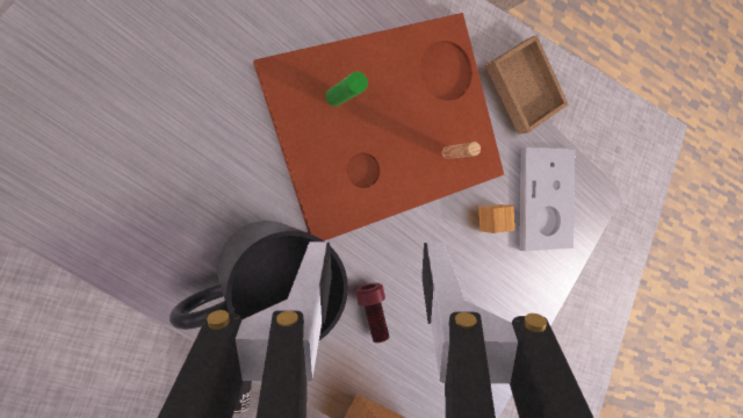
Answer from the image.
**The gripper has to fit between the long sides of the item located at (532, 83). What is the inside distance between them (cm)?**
5

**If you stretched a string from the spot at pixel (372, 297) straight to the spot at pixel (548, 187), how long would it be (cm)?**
22

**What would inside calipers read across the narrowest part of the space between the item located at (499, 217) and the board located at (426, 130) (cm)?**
2

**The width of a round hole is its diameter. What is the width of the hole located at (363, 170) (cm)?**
3

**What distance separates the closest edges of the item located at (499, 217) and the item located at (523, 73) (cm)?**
7

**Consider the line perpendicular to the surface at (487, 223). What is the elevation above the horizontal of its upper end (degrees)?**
1

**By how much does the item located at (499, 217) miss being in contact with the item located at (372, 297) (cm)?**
11

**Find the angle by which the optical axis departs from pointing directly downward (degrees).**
21

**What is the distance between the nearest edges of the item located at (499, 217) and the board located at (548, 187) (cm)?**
2

